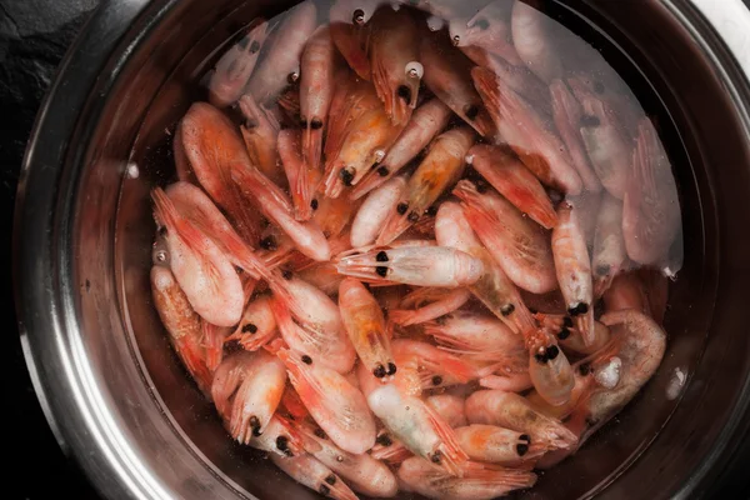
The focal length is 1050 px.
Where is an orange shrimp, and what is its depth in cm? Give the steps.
Pixel: (651, 204)
Endpoints: (646, 118), (654, 264)
Size in the image = √((654 - 646)² + (264 - 118)²) = 146 px
Real size ≈ 5.9 cm
Distance = focal length × real size / size in the image = 1050 × 5.9 / 146 = 42.4 cm
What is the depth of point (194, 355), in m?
0.429
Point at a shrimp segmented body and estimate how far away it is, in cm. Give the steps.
Pixel: (414, 266)
Endpoints: (338, 264), (483, 269)
Size in the image = √((483 - 338)² + (269 - 264)²) = 145 px
Real size ≈ 5.7 cm
Distance = focal length × real size / size in the image = 1050 × 5.7 / 145 = 41.3 cm
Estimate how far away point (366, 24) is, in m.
0.424
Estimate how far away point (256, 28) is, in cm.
42.6
